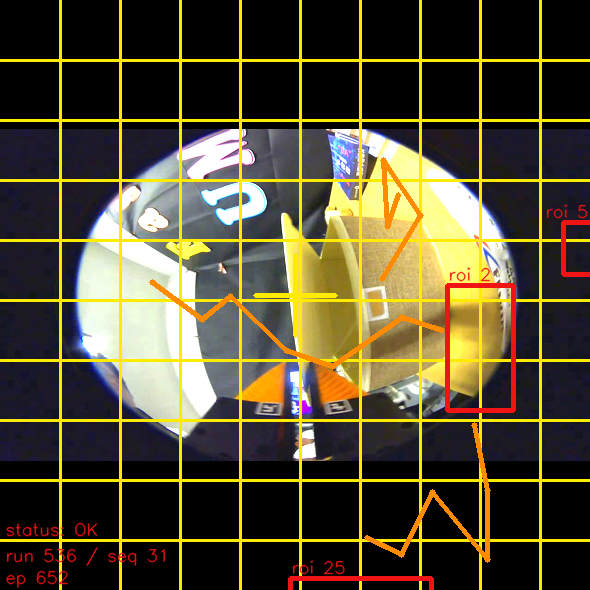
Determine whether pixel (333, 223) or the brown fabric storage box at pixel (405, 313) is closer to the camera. The nearer one is the brown fabric storage box at pixel (405, 313).
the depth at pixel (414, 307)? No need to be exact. Maybe 15 centimetres.
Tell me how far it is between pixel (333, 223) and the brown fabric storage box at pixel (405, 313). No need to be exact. Roughly 16 centimetres in a straight line.
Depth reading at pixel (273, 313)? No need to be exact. Pixel (273, 313) sits about 114 centimetres away.
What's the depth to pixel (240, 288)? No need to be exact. Around 119 centimetres.
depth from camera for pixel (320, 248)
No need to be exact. 110 centimetres from the camera.
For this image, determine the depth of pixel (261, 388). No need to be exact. Around 9 centimetres.
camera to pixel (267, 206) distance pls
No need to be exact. Close to 68 centimetres.
